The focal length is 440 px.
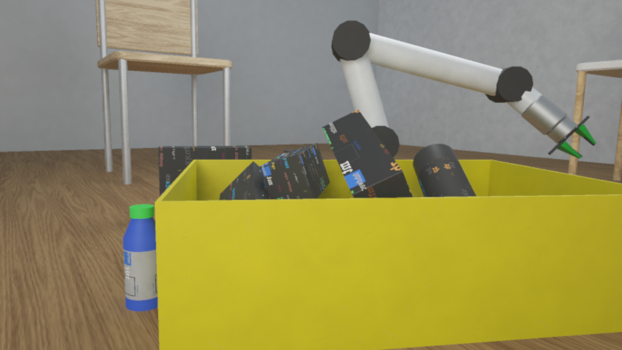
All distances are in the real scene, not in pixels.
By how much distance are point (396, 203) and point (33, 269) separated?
24.00 inches

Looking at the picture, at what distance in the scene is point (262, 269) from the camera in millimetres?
455

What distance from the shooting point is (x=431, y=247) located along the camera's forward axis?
1.587 ft

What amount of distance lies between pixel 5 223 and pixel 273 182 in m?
0.727

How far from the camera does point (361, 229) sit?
1.533 ft

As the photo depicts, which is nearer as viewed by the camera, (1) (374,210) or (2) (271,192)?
(1) (374,210)

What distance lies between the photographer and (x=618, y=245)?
0.523 meters

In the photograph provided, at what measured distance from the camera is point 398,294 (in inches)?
19.09

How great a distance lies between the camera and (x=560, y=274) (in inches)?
20.30

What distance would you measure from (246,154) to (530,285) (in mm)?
691

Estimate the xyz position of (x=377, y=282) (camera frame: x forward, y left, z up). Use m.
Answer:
(0.479, -0.072, -0.116)

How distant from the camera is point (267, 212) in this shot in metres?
0.448

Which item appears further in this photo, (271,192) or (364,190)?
(271,192)

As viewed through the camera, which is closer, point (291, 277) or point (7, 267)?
point (291, 277)

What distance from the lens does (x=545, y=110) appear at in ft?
3.200

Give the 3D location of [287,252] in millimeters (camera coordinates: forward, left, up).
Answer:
(457, 25, -80)

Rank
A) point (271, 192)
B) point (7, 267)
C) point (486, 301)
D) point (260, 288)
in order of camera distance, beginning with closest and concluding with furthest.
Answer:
point (260, 288) → point (486, 301) → point (271, 192) → point (7, 267)

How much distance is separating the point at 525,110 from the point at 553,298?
59.6cm

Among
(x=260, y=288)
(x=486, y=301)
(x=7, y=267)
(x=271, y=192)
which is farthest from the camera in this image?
(x=7, y=267)

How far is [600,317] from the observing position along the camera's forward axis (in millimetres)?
533

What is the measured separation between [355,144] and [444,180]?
0.205m

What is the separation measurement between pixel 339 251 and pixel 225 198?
0.308m

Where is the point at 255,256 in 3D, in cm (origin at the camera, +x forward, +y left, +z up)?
(45.2, 5.7, -8.3)
